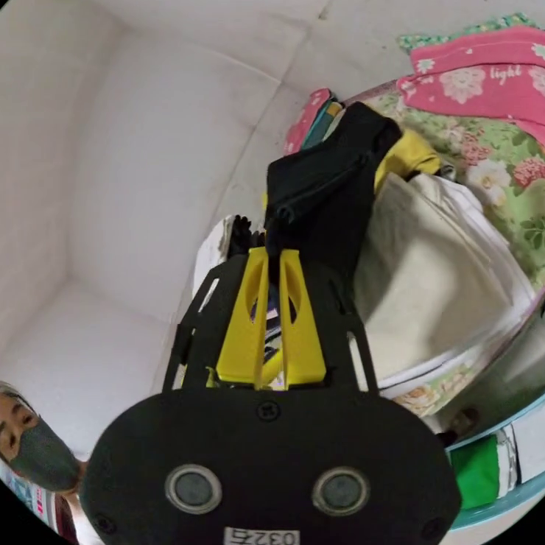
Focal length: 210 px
point (228,350) distance to camera: 0.07 m
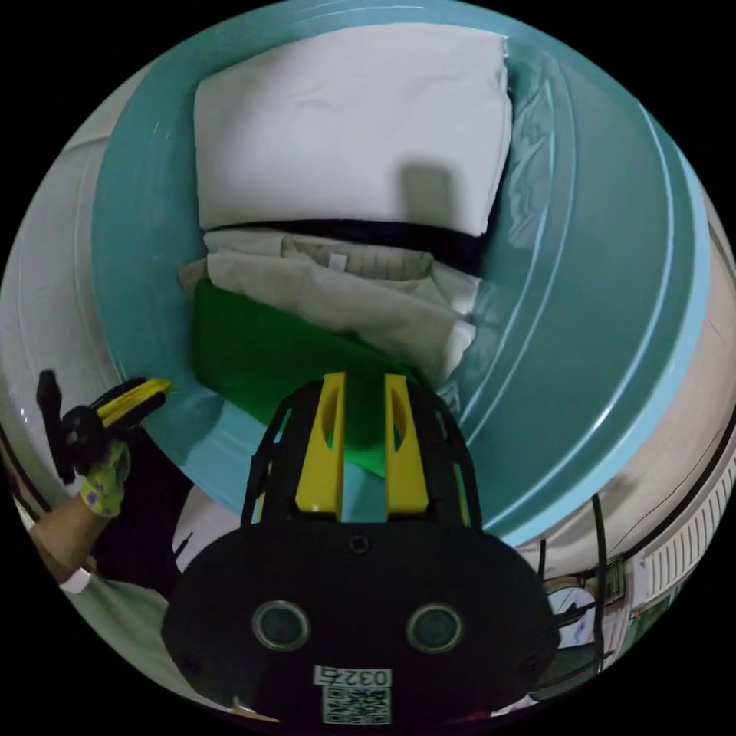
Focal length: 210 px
point (362,532) distance to camera: 0.05 m
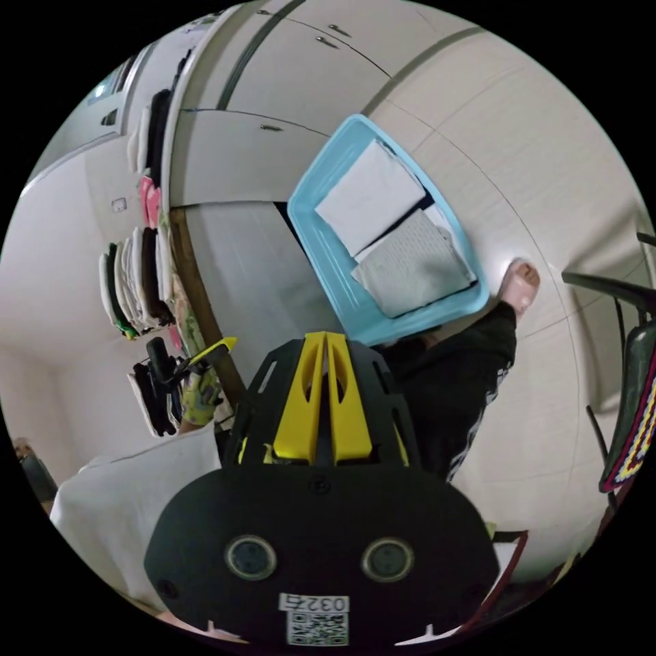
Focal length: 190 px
point (304,491) distance to camera: 0.04 m
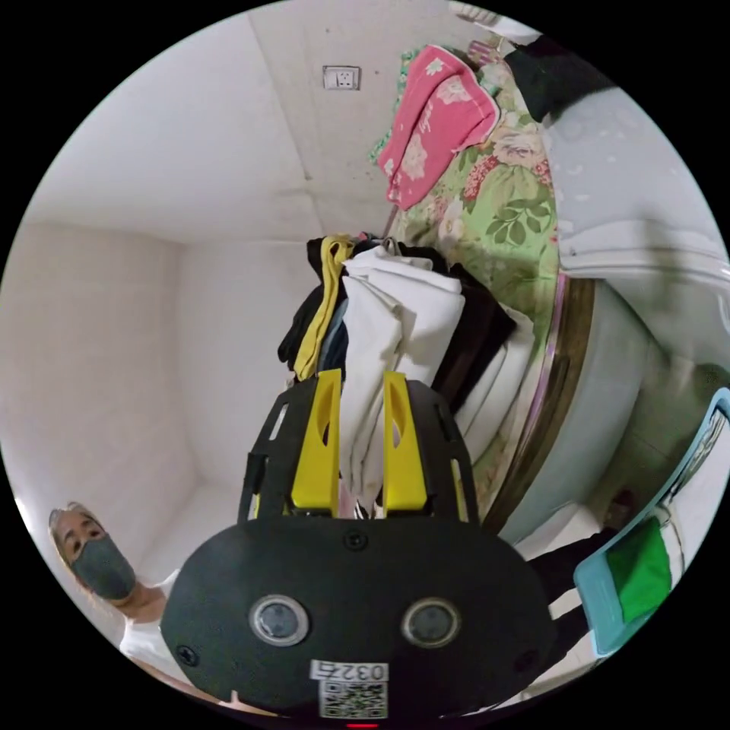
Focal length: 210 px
point (249,327) distance to camera: 1.78 m
